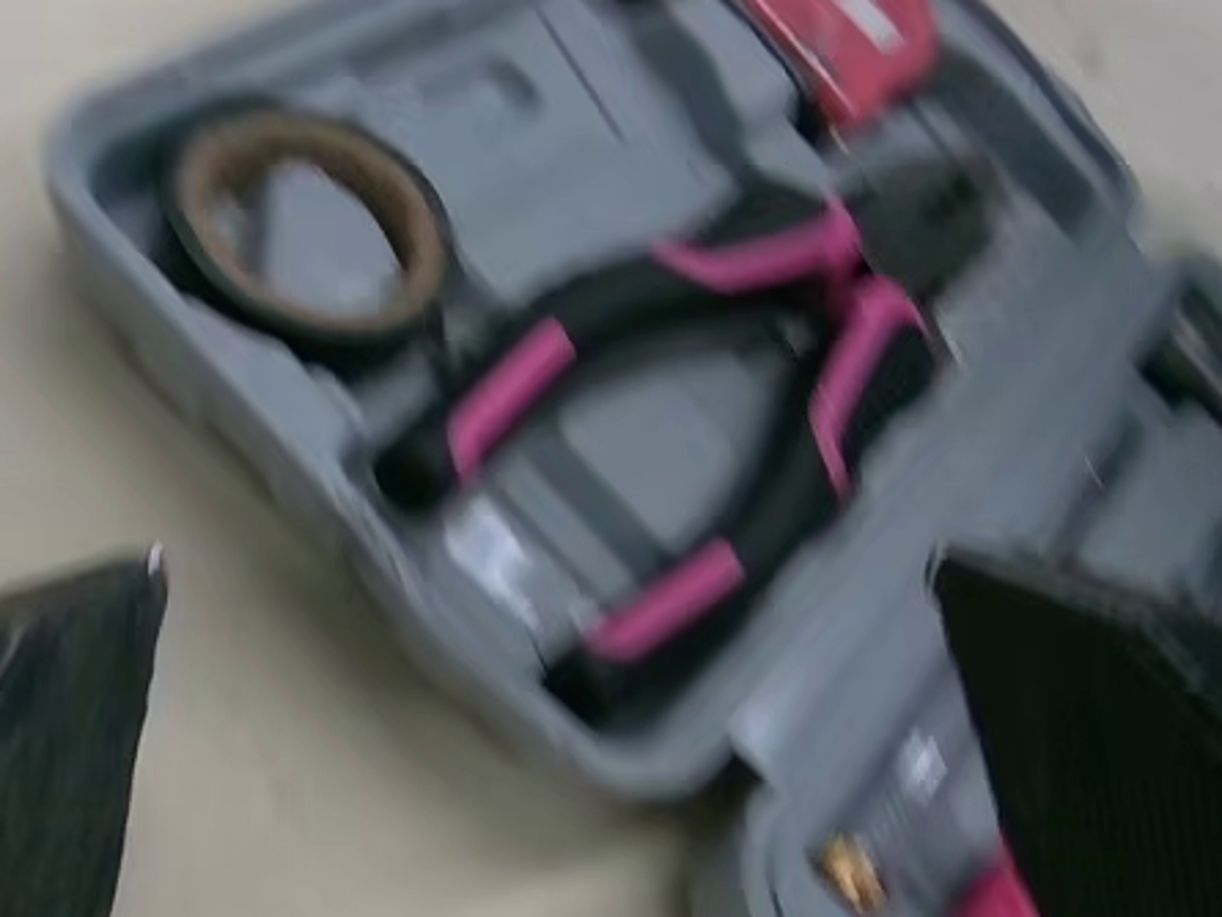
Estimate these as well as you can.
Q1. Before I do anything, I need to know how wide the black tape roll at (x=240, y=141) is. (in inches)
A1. Best guess: 1.8 in.

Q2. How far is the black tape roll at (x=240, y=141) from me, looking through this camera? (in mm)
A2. About 163 mm.

